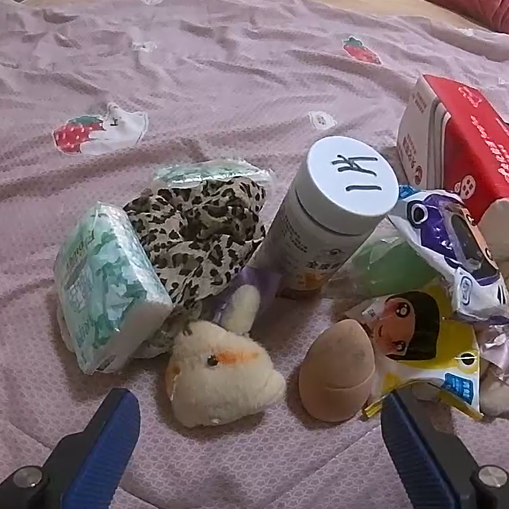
- What is the camera-relative position of the white bottle, in centimeters, with the axes x right, y down, z forward?
= (3.1, -3.0, 18.1)
- camera frame is x right, y down, z forward. where is the green tissue pack, in centimeters?
= (-6.9, 0.4, 17.4)
- What is the position of the cream plush chick expressed in the camera frame? Axes: x right, y down, z forward. Answer in centimeters.
= (-2.1, 4.2, 18.4)
